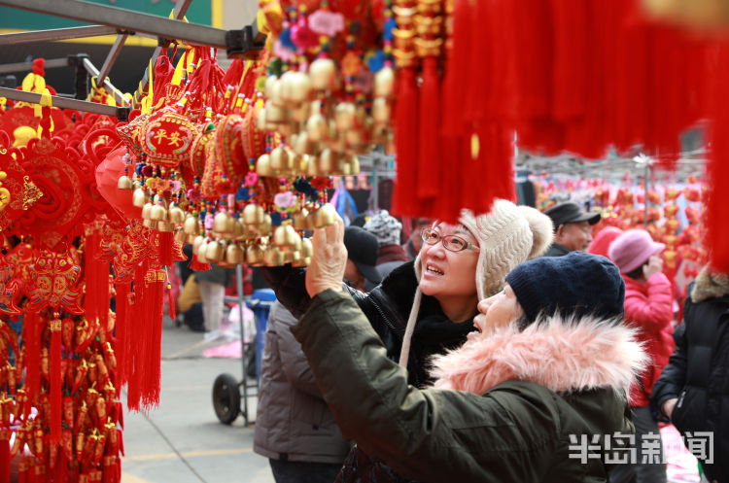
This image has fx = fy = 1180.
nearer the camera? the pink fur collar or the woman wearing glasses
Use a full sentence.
Looking at the pink fur collar and the woman wearing glasses, the camera sits closer to the pink fur collar.
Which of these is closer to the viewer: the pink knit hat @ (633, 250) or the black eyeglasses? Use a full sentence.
Of the pink knit hat @ (633, 250) and the black eyeglasses, the shallower in depth is the black eyeglasses.
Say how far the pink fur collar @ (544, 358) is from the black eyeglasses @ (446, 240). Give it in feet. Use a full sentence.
The actual distance between the pink fur collar @ (544, 358) and the black eyeglasses @ (446, 240) is close to 1.7 ft.
